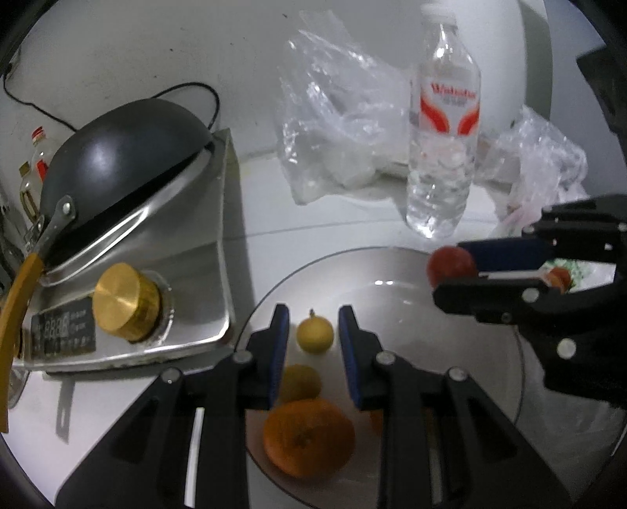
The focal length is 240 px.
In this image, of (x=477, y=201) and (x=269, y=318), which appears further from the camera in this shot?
(x=477, y=201)

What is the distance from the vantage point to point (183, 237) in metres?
0.14

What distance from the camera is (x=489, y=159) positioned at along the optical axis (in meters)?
0.25

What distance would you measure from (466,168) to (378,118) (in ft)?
0.32

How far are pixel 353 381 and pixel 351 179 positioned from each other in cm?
26.4

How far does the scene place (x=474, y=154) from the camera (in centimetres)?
16.8

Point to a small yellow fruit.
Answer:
[314, 335]

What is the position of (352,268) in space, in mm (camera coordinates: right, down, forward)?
(30, 11, 176)

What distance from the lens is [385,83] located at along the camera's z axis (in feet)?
0.56

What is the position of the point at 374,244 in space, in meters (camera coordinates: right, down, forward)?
(0.061, -0.008, 0.230)

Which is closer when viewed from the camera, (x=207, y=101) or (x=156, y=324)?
(x=156, y=324)

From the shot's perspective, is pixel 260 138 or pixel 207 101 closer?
pixel 207 101

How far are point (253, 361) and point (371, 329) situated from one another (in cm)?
10.3

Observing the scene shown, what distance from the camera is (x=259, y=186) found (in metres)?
0.35

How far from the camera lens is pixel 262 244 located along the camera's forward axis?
250mm

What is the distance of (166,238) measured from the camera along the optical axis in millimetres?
146

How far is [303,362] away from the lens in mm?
143

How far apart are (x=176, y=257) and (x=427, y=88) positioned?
0.21 m
